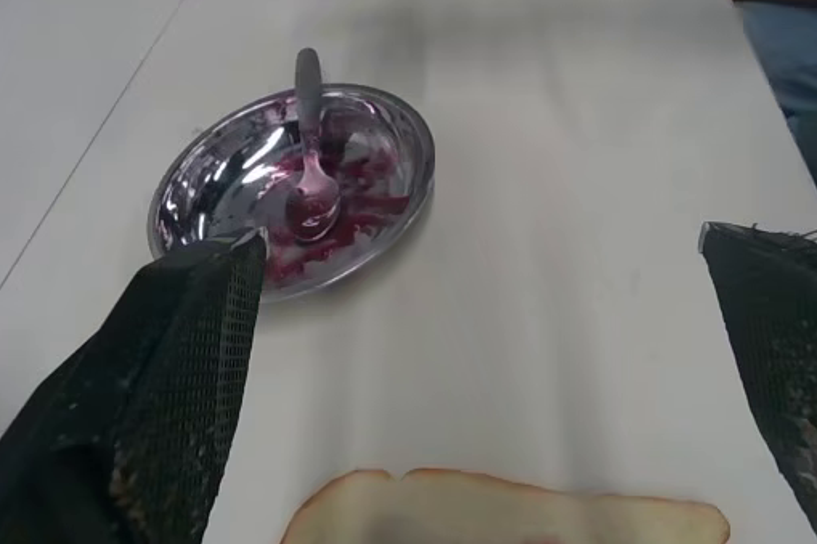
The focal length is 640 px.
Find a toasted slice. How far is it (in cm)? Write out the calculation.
Position in the image: (432, 520)
Opposite edges: (291, 521), (726, 521)
Size in pixels = 726 − 291 = 435 px
Physical size ≈ 13.4 cm
Depth = focal length × physical size ÷ size in pixels = 640 × 13.4 ÷ 435 = 19.7 cm
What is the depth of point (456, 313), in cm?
25.9
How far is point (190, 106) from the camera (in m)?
0.40
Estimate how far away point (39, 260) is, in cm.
33.2
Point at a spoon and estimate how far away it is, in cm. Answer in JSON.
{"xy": [312, 207], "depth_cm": 31.0}
